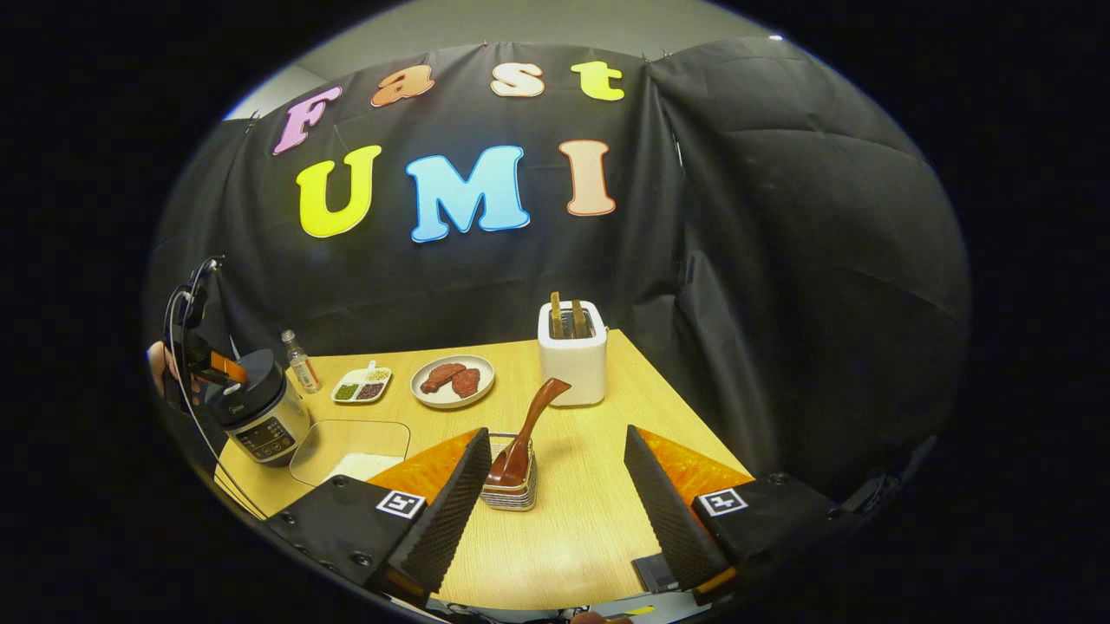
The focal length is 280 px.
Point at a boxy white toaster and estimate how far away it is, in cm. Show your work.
Location: (573, 354)
Endpoints: (539, 350), (606, 350)
Size in pixels = 606 - 539 = 67 px
Real size ≈ 11.4 cm
Depth = focal length * real size / size in pixels = 280 * 11.4 / 67 = 47.6 cm
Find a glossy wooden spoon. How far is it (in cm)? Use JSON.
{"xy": [528, 432], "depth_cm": 31.6}
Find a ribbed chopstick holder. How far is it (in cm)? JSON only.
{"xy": [509, 497], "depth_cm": 26.9}
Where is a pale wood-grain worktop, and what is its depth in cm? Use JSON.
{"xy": [573, 529], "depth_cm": 25.6}
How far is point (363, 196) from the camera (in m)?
0.59
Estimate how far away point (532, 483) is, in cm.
30.6
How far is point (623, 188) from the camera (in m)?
0.81
